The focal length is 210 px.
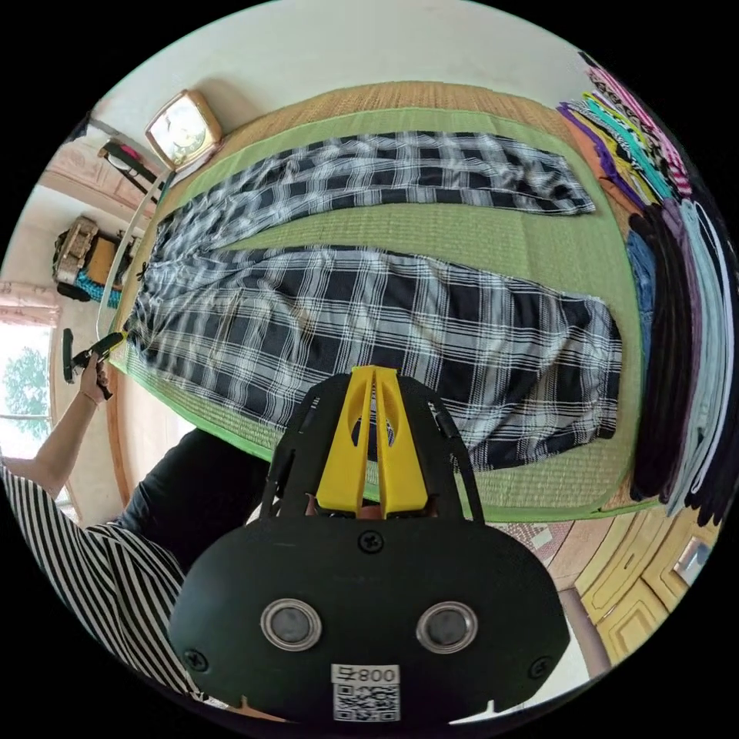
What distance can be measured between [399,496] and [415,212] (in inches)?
9.76

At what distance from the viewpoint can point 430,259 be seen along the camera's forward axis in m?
0.18

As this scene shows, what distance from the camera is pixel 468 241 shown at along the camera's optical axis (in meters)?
0.17

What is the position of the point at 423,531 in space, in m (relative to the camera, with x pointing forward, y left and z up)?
(0.046, -0.013, -0.040)

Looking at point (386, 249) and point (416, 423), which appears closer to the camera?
point (416, 423)

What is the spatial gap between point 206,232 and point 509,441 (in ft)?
1.73

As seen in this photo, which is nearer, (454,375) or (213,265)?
(454,375)

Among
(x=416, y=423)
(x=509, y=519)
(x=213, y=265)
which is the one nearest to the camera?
(x=416, y=423)

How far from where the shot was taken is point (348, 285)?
19.6 cm

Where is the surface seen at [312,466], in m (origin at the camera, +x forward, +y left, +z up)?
(0.067, 0.020, -0.030)

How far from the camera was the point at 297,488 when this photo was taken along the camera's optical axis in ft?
0.20

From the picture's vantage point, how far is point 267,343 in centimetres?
20.9

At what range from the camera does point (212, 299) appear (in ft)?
0.79

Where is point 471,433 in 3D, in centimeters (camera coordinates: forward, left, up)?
(16.0, -7.9, -4.7)

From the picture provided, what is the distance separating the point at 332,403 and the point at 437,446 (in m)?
0.05

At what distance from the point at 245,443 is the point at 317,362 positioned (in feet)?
0.40

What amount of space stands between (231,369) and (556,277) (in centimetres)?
36.3

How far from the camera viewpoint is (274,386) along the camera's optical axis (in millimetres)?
201

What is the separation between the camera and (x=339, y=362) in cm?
19.1

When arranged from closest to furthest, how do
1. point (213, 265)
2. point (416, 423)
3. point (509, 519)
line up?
point (416, 423) → point (509, 519) → point (213, 265)

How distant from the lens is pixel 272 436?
0.20m

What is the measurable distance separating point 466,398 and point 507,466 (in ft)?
0.23

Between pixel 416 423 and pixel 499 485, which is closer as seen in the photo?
pixel 416 423
